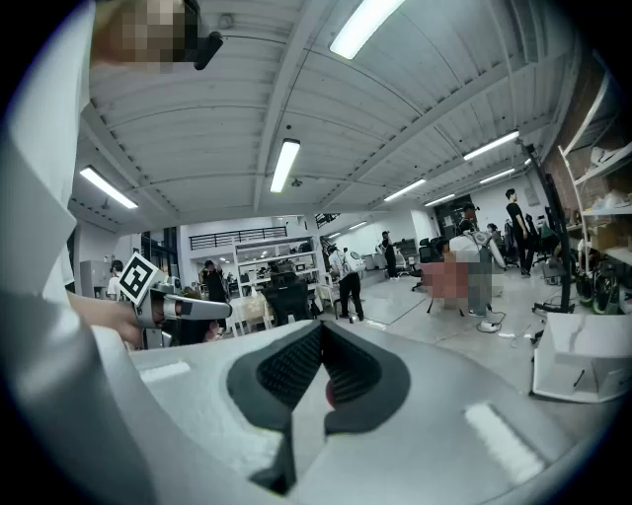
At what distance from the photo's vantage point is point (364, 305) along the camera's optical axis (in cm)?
323.8

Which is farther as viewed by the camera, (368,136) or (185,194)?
(185,194)

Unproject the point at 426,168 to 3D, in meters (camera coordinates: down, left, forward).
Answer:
(-2.041, -2.738, 3.054)

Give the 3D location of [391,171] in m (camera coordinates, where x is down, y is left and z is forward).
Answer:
(-1.840, -1.739, 3.128)

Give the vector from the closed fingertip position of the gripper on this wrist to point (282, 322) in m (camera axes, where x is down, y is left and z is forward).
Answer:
(0.844, 0.424, 1.568)

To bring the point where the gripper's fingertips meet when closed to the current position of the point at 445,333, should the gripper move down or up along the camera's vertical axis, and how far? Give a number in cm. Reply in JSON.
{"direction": "down", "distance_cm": 100.4}

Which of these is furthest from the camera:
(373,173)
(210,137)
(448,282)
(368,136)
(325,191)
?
(325,191)

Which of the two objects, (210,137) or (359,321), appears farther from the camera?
(359,321)

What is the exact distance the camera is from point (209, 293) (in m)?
2.791

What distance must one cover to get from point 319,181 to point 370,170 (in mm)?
1037

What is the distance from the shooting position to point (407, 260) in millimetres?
5245

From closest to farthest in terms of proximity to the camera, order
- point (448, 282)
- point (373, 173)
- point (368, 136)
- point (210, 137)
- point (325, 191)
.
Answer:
1. point (210, 137)
2. point (448, 282)
3. point (368, 136)
4. point (373, 173)
5. point (325, 191)

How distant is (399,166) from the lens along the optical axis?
2.950 meters

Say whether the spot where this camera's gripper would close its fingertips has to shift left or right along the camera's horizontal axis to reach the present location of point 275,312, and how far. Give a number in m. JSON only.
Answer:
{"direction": "left", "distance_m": 0.513}

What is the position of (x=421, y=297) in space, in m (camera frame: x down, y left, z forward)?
(1.060, -2.202, 2.757)

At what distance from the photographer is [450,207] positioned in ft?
14.085

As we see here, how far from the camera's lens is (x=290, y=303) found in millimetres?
1659

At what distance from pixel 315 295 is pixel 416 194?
4.834 meters

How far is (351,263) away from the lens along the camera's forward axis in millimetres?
2559

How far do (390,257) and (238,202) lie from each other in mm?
4992

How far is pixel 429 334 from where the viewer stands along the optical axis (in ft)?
4.852

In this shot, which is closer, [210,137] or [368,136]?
[210,137]

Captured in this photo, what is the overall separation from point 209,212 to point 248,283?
2.137m

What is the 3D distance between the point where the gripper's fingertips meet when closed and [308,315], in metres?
1.823

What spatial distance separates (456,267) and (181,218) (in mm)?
5474

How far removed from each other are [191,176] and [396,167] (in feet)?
13.555

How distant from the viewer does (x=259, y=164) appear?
1.949 metres
